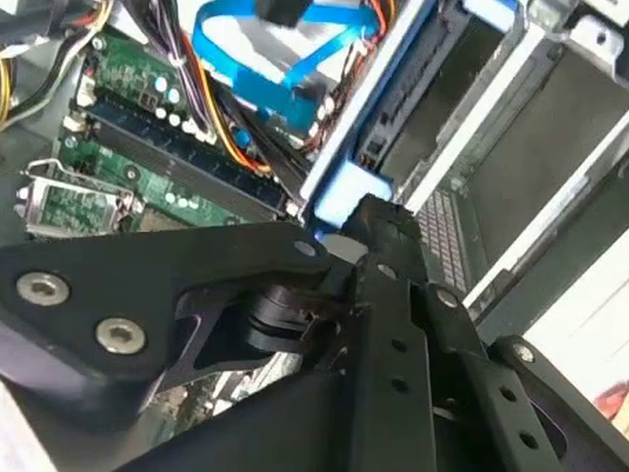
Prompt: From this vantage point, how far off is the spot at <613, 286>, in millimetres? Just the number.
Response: 393

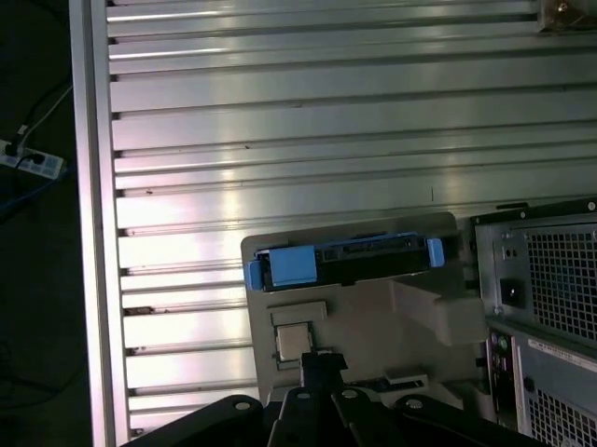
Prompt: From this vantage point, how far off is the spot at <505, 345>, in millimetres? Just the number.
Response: 331

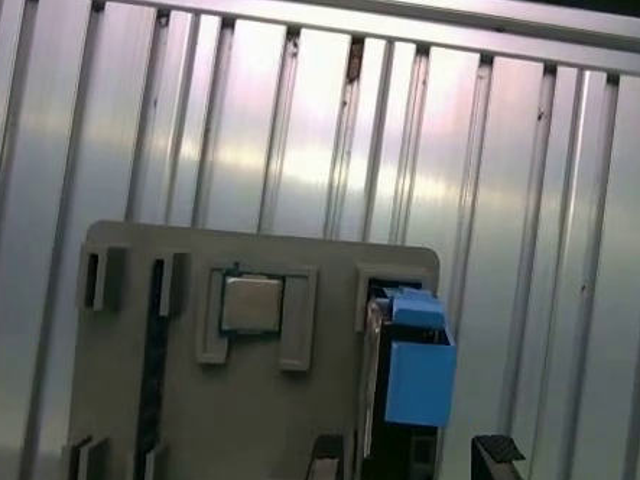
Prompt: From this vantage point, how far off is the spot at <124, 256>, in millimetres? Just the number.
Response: 341

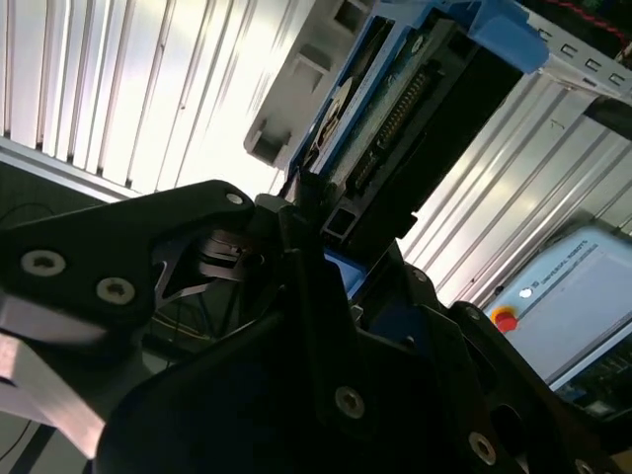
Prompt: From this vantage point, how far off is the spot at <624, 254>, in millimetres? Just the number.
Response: 528

